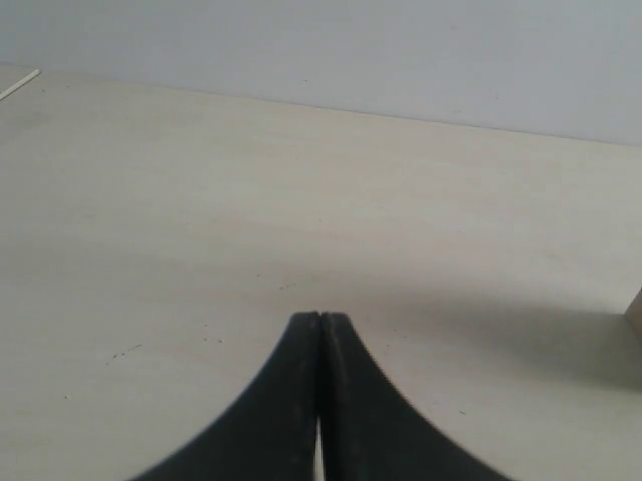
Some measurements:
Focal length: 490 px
Input: Give the depth of the spot at <156, 420> relative to the camera. Use inches.
Output: Roughly 11.2 in.
Input: the depth at the spot at <422, 351>? Use inches.
Output: Roughly 13.6 in.
Input: Quick check: how far is the spot at <156, 420> from the spot at <22, 269>? Use inches.
Output: Roughly 6.7 in.
Input: Can you tell me which is farther away, the spot at <96, 29> or the spot at <22, 269>?
Output: The spot at <96, 29>.
